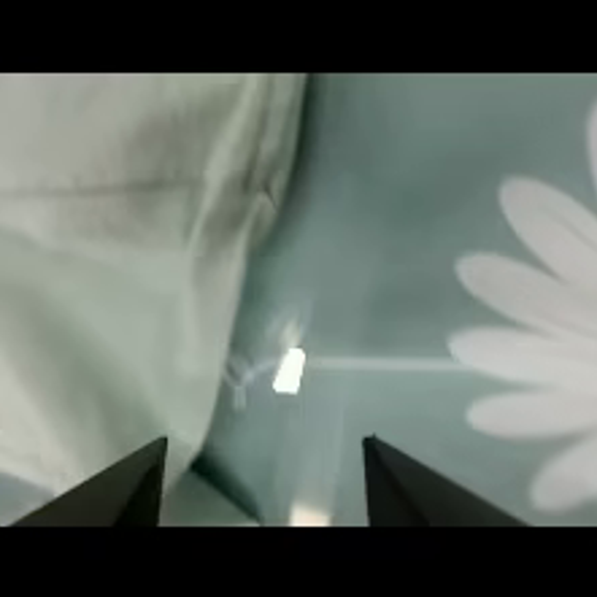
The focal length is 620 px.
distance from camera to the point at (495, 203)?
~14.9 centimetres

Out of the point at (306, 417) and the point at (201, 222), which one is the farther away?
The point at (306, 417)

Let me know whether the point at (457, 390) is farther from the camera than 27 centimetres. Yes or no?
No

